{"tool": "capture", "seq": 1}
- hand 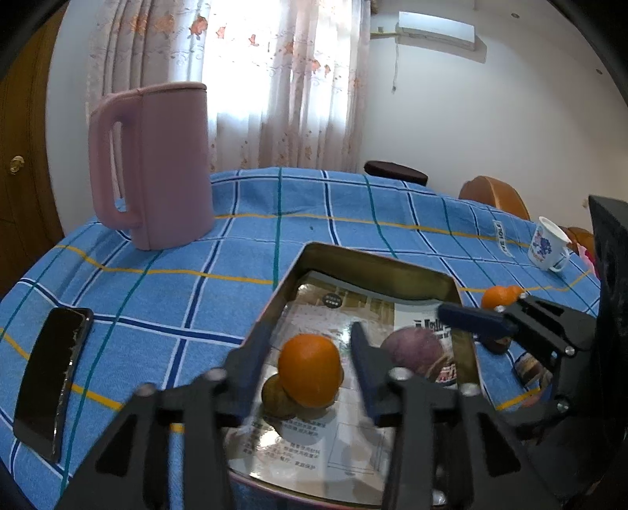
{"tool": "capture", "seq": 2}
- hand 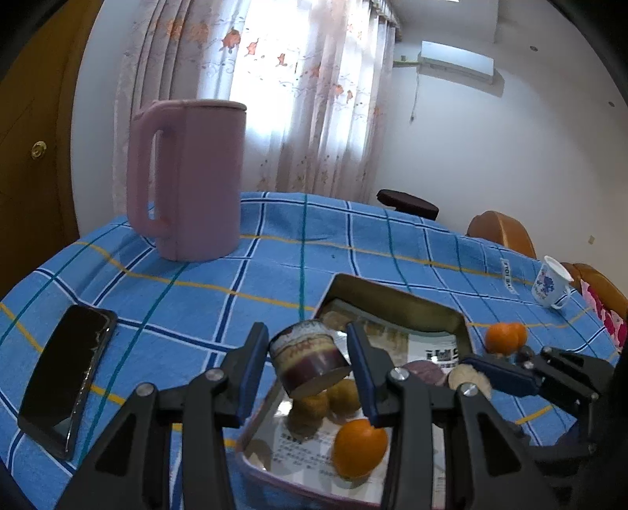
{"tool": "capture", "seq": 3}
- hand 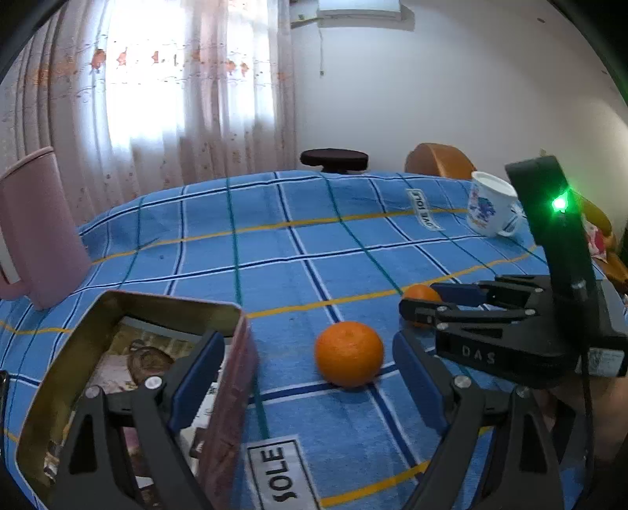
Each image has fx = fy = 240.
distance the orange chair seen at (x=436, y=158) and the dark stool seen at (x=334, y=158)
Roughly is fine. 907 mm
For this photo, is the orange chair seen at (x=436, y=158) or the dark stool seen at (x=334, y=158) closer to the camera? The orange chair
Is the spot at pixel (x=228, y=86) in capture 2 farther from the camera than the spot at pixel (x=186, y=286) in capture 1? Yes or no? Yes
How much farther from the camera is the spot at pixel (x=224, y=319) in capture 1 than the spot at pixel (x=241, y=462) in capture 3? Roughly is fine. 88 mm
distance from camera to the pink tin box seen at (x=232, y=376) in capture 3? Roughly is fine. 116 mm
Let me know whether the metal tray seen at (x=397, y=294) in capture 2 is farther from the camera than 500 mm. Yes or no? No
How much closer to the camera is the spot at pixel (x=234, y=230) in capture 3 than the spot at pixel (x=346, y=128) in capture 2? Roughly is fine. 1401 mm
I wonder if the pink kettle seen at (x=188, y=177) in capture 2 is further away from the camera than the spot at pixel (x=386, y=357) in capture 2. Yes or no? Yes
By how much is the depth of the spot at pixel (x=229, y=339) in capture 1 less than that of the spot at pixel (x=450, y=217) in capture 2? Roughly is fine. 2024 mm
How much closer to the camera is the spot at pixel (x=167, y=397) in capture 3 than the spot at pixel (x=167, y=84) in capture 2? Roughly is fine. 481 mm
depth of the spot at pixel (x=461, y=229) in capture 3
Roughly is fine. 353 mm
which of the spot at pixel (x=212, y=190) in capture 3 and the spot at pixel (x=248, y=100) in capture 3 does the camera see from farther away The spot at pixel (x=248, y=100) in capture 3
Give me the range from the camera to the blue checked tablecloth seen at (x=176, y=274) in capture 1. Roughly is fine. 233 mm
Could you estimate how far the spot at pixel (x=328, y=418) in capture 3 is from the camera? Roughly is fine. 132 mm
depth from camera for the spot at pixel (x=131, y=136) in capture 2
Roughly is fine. 167 mm
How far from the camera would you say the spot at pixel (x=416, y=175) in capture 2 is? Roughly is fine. 2254 mm
